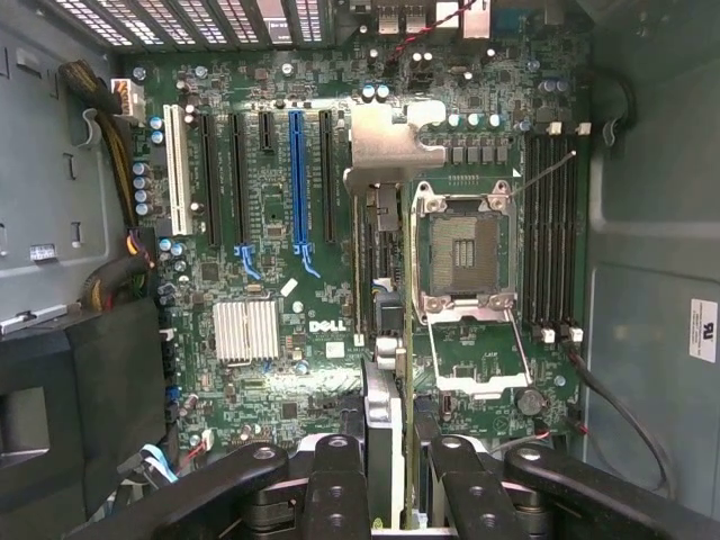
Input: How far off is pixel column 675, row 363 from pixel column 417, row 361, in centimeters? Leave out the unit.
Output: 15.8
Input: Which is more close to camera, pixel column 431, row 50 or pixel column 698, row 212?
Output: pixel column 698, row 212
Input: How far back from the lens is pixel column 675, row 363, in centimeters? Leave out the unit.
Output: 24.2
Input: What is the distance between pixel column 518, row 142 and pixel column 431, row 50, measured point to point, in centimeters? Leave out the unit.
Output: 8.8
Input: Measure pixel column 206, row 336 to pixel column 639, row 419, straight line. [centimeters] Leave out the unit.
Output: 29.3
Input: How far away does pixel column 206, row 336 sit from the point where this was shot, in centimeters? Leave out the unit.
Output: 32.2
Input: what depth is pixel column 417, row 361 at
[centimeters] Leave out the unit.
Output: 32.9
